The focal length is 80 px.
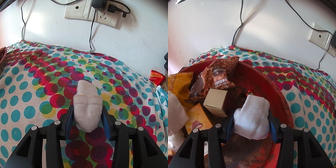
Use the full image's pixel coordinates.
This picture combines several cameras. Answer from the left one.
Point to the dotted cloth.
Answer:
(16,98)

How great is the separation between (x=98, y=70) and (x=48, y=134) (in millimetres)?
186

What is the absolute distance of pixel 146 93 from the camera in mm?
178

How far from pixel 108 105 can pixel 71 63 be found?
146 mm

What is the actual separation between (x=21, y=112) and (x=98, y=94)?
155 millimetres

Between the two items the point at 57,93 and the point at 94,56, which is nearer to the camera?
the point at 57,93

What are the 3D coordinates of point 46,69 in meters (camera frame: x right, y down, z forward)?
(-0.093, -0.036, 0.182)

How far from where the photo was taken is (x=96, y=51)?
26.1 centimetres

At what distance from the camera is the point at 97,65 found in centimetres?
22.4

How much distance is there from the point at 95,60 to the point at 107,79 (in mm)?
80

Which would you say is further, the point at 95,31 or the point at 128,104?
the point at 95,31

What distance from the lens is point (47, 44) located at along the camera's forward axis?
11.62 inches

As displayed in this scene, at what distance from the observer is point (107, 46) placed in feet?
0.775

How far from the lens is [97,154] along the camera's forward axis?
8.1 centimetres

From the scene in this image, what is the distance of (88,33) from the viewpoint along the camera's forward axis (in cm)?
22.2

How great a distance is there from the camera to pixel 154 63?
0.648 ft

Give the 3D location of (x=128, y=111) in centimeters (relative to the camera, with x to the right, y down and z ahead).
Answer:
(9.0, 5.5, 13.7)

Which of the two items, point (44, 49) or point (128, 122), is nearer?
point (128, 122)
